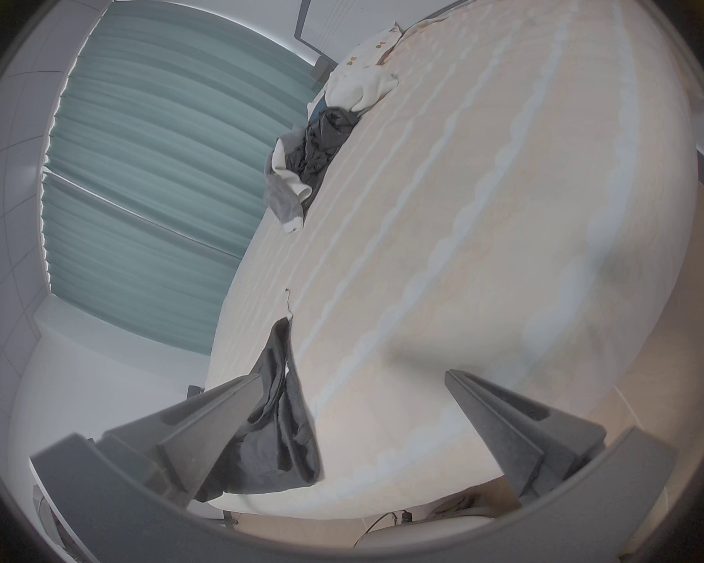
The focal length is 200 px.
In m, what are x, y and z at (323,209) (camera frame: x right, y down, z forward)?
(-0.051, -0.126, 0.340)

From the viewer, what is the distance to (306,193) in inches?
15.81

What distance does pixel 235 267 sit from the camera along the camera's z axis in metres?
1.770

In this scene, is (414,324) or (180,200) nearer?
(414,324)

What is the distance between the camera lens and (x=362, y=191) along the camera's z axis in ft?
0.817

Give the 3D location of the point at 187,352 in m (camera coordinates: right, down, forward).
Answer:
(-2.138, 0.942, 2.069)

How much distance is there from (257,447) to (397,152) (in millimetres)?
425

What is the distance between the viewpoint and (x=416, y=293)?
0.134 metres

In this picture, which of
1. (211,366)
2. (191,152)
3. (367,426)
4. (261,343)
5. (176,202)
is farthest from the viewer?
(176,202)

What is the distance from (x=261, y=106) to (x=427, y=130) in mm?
1615

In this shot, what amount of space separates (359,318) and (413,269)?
62 millimetres

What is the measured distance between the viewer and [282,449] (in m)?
0.174

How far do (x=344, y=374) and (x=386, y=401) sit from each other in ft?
0.160

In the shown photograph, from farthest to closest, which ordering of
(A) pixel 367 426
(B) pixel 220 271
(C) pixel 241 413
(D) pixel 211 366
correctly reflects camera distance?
(B) pixel 220 271
(D) pixel 211 366
(A) pixel 367 426
(C) pixel 241 413

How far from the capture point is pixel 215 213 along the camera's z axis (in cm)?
143.0

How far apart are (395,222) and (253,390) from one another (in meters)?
0.166

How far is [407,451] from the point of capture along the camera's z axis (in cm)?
9.8

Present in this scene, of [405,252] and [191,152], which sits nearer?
[405,252]

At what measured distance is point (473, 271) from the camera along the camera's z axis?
0.107m

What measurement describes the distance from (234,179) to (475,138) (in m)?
1.729

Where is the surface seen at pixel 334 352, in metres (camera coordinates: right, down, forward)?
(-0.016, 0.066, 0.182)

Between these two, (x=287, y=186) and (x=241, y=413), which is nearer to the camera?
(x=241, y=413)

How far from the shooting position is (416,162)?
17.9 centimetres
